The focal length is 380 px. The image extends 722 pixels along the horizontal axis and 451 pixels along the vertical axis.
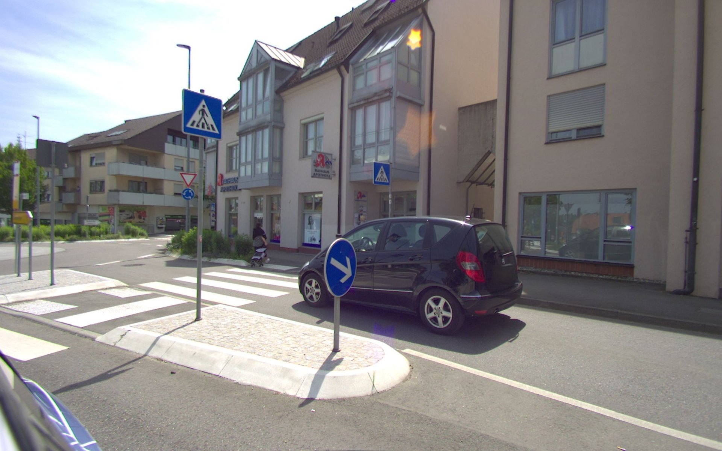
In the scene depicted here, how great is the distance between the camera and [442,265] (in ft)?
16.3

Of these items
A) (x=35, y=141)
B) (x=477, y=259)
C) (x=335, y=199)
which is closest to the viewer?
(x=477, y=259)

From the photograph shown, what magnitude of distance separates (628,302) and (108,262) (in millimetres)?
17397

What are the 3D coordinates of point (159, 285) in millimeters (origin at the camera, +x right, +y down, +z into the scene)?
(-4956, 1499, 9487)

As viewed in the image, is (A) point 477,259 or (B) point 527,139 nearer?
(A) point 477,259

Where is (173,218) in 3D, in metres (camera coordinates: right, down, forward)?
(-21.16, -0.59, 43.53)

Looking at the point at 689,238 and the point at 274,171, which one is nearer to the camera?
the point at 689,238

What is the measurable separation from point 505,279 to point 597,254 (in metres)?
6.80

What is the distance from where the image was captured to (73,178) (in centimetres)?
4078

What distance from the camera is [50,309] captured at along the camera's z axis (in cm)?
674

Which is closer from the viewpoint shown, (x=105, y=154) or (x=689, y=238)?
(x=689, y=238)

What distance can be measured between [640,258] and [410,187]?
757 cm

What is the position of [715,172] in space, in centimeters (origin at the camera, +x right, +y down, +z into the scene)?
(671, -93, 700)

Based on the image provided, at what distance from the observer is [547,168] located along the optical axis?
35.5 ft

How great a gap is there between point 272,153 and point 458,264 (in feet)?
48.2

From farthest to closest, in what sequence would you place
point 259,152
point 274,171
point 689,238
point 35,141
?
point 259,152, point 274,171, point 35,141, point 689,238

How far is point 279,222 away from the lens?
791 inches

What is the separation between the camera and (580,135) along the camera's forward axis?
10.3m

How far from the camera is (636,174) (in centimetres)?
928

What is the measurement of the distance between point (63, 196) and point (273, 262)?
40365 millimetres

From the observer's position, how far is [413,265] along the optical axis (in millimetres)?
5161

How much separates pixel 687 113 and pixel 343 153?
405 inches

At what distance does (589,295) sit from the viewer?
6.97 metres
